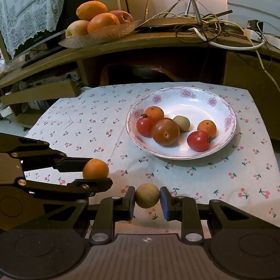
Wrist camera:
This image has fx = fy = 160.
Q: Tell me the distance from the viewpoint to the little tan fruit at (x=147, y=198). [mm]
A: 128
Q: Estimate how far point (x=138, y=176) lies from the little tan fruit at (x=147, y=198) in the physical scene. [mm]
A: 98
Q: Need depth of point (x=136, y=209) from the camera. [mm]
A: 189
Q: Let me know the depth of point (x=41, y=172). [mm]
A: 266
